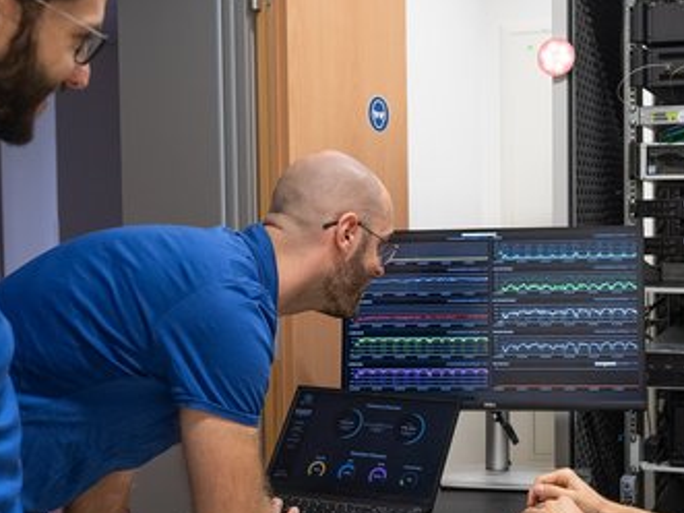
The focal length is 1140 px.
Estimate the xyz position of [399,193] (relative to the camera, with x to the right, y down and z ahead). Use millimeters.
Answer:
(139, -151, 2741)

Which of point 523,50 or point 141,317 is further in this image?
point 523,50

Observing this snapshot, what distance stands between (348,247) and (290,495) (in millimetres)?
515

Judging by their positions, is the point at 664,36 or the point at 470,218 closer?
the point at 664,36

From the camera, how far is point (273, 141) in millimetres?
2298

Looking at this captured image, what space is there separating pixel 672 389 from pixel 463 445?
3.66 ft

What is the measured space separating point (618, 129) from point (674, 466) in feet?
2.96

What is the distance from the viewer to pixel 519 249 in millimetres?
2353

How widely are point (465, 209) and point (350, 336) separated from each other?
4.92 ft

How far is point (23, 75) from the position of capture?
103 centimetres

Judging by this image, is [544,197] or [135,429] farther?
[544,197]

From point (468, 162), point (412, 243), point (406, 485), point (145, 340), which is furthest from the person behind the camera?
point (468, 162)

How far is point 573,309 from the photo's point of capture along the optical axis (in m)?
2.30

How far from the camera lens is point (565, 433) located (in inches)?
95.7

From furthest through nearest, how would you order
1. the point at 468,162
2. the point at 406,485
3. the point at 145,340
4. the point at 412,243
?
the point at 468,162, the point at 412,243, the point at 406,485, the point at 145,340

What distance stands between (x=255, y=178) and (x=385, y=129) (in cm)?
51

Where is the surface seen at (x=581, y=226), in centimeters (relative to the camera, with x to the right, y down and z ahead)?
(50, -6, 234)

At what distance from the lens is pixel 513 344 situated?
7.65ft

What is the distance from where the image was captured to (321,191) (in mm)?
1837

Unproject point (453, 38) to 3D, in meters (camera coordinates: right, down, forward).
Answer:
(0.37, -0.71, 3.74)

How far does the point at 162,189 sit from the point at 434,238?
22.4 inches

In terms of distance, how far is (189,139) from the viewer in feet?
7.56

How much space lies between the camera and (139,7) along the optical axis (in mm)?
2333
